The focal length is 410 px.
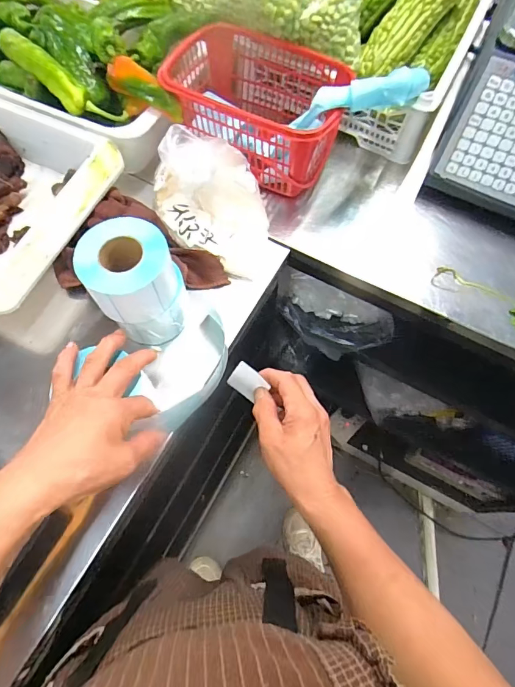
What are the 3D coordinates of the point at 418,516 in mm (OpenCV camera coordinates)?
(514, 553, 1307)

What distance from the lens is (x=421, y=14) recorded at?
1.763 ft

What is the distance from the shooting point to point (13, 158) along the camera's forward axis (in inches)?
21.97

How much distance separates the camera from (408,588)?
1.027 feet

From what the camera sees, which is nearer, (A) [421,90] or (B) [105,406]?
(B) [105,406]

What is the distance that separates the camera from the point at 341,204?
57.3cm

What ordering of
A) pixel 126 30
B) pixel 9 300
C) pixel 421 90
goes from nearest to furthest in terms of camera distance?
pixel 9 300 < pixel 421 90 < pixel 126 30

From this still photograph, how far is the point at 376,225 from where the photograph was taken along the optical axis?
0.57 meters

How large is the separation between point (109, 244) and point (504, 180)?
48.8 centimetres

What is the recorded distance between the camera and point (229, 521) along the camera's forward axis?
4.205 feet

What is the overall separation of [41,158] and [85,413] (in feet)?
1.44

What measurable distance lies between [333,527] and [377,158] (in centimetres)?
52.0

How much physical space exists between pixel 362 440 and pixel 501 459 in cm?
37.1

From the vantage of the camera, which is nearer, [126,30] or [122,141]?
[122,141]

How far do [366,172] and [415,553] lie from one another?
116.7 centimetres

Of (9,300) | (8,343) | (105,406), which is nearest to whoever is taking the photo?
(105,406)

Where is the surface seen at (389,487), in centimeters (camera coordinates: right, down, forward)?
(43.5, 47.6, 134.9)

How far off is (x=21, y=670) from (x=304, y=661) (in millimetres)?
276

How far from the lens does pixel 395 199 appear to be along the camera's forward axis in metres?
0.59

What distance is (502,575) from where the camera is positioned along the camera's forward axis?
4.408ft

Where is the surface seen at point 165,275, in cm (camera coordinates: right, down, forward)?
(-8.7, -6.4, 38.6)

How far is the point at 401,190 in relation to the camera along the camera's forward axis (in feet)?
1.95

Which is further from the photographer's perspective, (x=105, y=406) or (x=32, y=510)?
(x=105, y=406)
